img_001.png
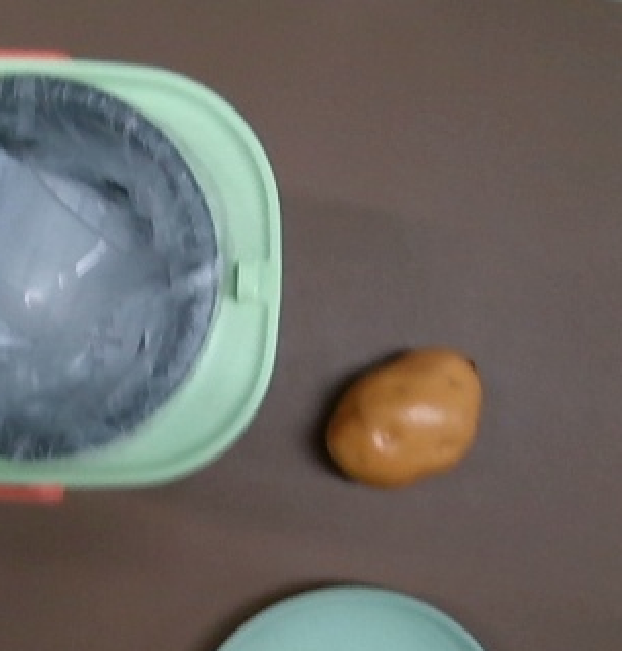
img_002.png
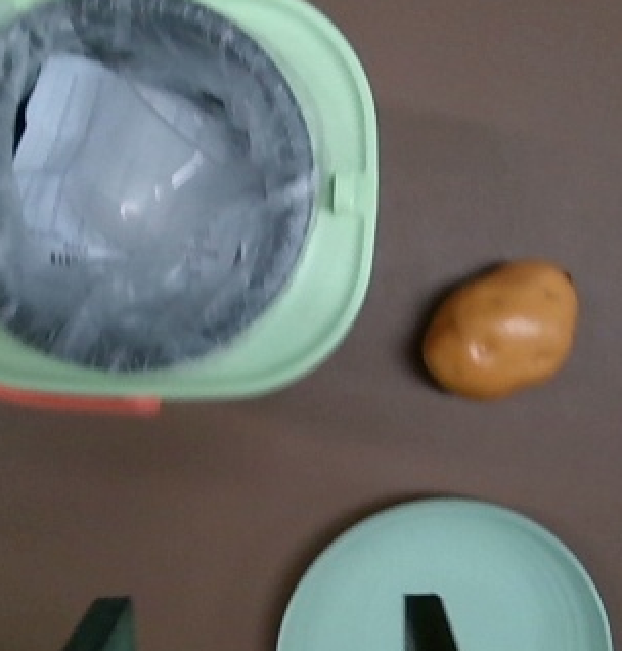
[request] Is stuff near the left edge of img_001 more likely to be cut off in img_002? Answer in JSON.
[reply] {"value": "no"}
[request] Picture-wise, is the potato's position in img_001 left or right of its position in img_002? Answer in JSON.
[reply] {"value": "left"}
